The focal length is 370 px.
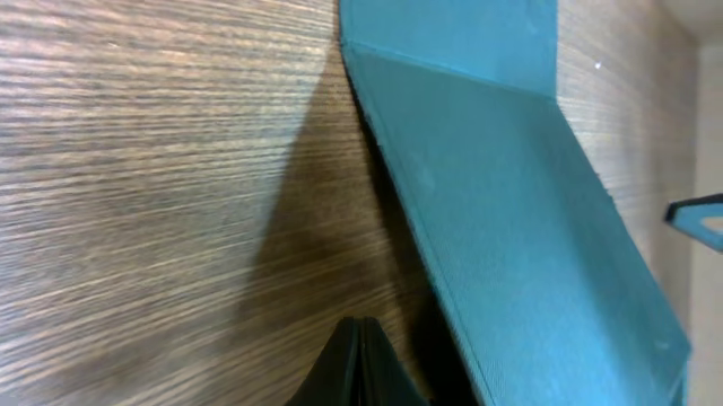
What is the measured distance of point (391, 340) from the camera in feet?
0.542

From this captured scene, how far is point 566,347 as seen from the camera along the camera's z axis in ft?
0.456

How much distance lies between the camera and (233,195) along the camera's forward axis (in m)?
0.116

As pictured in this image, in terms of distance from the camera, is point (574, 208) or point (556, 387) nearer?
point (556, 387)

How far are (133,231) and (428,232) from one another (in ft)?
0.288

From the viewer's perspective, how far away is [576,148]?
244 millimetres

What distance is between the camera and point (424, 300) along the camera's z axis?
0.586 ft

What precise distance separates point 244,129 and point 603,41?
36.4 cm

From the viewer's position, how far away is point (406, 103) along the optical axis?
14.8cm

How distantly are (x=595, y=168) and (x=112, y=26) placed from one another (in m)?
0.367

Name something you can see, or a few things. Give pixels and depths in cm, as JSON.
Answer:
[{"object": "lid", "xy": [510, 226], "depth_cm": 15.2}]

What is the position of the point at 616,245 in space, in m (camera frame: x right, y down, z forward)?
(0.148, 0.024, 0.211)

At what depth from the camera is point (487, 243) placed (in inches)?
5.44

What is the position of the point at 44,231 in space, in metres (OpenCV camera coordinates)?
(-0.076, 0.007, 0.087)

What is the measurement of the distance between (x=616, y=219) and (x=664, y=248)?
1.432 ft

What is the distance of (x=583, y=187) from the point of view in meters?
0.219

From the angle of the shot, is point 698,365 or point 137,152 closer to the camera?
point 137,152

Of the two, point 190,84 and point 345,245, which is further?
point 345,245
